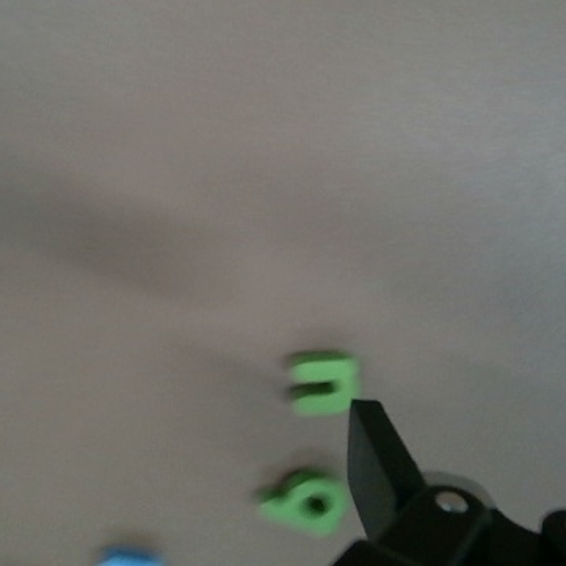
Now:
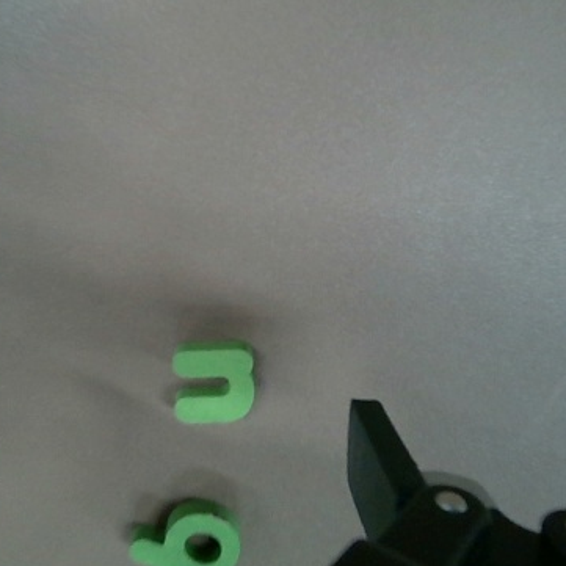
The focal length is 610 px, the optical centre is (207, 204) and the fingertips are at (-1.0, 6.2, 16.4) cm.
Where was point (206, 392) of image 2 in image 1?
[315, 392]
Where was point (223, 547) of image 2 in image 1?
[333, 504]
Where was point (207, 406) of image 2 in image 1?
[317, 402]
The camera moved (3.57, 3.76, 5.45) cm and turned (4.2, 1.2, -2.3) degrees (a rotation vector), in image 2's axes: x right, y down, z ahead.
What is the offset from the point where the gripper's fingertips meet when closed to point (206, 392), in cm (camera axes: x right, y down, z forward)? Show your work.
Same point in image 1: (315, 392)
Lens distortion: small
Without the rotation = (315, 392) rotated by (-4.2, -1.2, 2.3) degrees = (296, 446)
Shift in x = 296 - 206 = 90 px
Pixels from centre = 296 - 207 = 89 px
Depth = (focal length · move right - pixels from centre · move ahead) / shift = (610 · 3.57 - 89 · 5.45) / 90 = (2177.7 - 485.05) / 90 = 1692.65 / 90 = 18.8 cm
Right of the camera = (x - centre x) · depth / focal length = (206 - 207) · 18.8 / 610 = 0.0 cm
Down from the camera = (y - centre y) · depth / focal length = (392 - 204) · 18.8 / 610 = 5.8 cm
Offset = (right, down, depth) - fingertips = (0.0, 5.8, 18.8) - (-1.0, 6.2, 16.4) = (1.0, -0.4, 2.4) cm
Between the fingers? no
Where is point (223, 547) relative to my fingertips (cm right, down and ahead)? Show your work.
Same point in image 1: (333, 504)
Lens distortion: small
Without the rotation = (333, 504) rotated by (-4.2, -1.2, 2.3) degrees = (311, 565)
Shift in x = 311 - 223 = 88 px
Pixels from centre = 311 - 207 = 104 px
Depth = (focal length · move right - pixels from centre · move ahead) / shift = (610 · 3.57 - 104 · 5.45) / 88 = (2177.7 - 566.8) / 88 = 1610.9 / 88 = 18.3 cm
Right of the camera = (x - centre x) · depth / focal length = (223 - 207) · 18.3 / 610 = 0.5 cm
Down from the camera = (y - centre y) · depth / focal length = (547 - 204) · 18.3 / 610 = 10.3 cm
Offset = (right, down, depth) - fingertips = (0.5, 10.3, 18.3) - (-1.0, 6.2, 16.4) = (1.5, 4.1, 1.9) cm
Between the fingers? no
